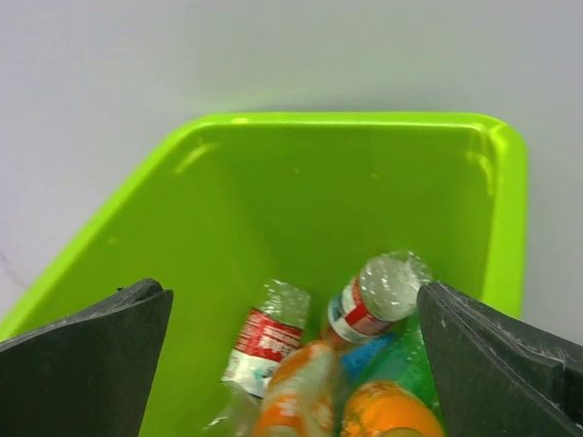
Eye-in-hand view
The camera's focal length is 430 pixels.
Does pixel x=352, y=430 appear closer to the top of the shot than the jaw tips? no
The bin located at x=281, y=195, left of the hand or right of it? left
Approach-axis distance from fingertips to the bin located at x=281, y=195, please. 22.0 cm
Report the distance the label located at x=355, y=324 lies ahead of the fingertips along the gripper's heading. 11.3 cm
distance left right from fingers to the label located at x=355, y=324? 5.4 cm right
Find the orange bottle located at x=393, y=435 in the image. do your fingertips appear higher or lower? higher
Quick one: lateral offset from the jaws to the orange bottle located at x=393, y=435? 5.7 cm right
